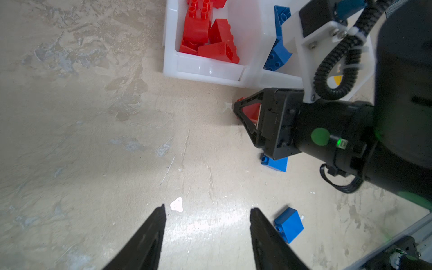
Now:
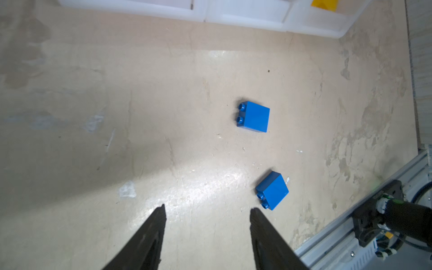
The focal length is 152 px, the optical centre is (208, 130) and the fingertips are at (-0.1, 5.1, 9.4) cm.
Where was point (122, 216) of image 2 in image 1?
[171, 227]
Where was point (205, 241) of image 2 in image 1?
[230, 263]
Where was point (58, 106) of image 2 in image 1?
[143, 136]
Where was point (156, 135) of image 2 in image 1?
[202, 164]
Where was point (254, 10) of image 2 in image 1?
[280, 82]
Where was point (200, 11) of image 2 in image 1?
[244, 82]
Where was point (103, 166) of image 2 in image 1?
[163, 183]
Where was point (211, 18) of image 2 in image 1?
[250, 86]
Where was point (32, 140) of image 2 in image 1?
[124, 158]
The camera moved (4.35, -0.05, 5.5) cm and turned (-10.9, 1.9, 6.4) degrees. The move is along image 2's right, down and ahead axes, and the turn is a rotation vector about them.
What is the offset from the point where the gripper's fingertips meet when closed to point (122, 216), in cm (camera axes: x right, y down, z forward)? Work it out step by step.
Match in image 1: (171, 227)
Lens distortion: small
Corrected for the turn = (171, 227) rotated by (10.9, -1.9, -6.4) degrees = (178, 194)
Shift in x = 178 - 122 = 56 px
Pixels from centre = 178 - 208 = -30 px
Depth = (focal length × move right - pixels from centre × move ahead) / shift = (152 × 4.35 - (-30) × 5.5) / 56 = (661.2 - (-165)) / 56 = 826.2 / 56 = 14.8 cm
Right of the camera ≈ -8.4 cm
Down from the camera ≈ 7.9 cm
Offset = (right, down, depth) - fingertips = (-8.4, 7.9, 14.8) - (-0.1, 5.1, 9.4) = (-8.3, 2.8, 5.4) cm
Is that point where the fingertips would close? no
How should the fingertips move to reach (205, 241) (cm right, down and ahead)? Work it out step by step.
Match in image 1: (230, 263)
Lens distortion: small
Corrected for the turn = (230, 263) rotated by (10.9, -1.9, -6.4) degrees = (234, 216)
Shift in x = 234 - 205 = 29 px
Pixels from centre = 234 - 208 = 26 px
Depth = (focal length × move right - pixels from centre × move ahead) / shift = (152 × 4.35 - 26 × 5.5) / 29 = (661.2 - 143) / 29 = 518.2 / 29 = 17.9 cm
Right of the camera ≈ -0.4 cm
Down from the camera ≈ 12.2 cm
Offset = (right, down, depth) - fingertips = (-0.4, 12.2, 17.9) - (-0.1, 5.1, 9.4) = (-0.3, 7.1, 8.5) cm
Is that point where the fingertips would close? no
